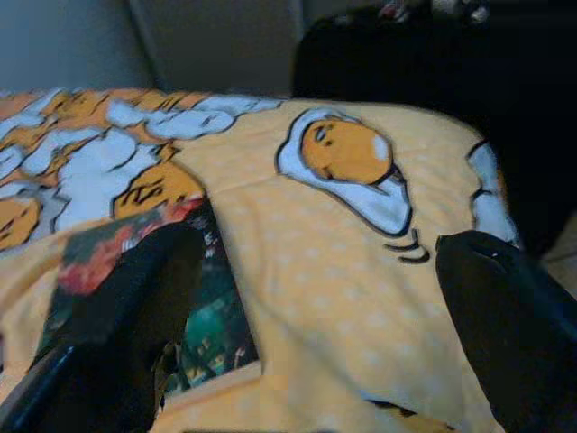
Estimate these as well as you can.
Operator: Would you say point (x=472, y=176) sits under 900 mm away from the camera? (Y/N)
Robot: Y
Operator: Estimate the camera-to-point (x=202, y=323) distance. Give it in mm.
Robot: 261
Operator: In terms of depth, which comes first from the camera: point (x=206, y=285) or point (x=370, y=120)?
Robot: point (x=206, y=285)
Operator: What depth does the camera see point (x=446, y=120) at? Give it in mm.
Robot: 521
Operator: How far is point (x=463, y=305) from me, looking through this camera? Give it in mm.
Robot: 90
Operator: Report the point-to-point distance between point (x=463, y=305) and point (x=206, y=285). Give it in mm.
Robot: 229
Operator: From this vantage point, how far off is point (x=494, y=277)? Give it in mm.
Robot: 77
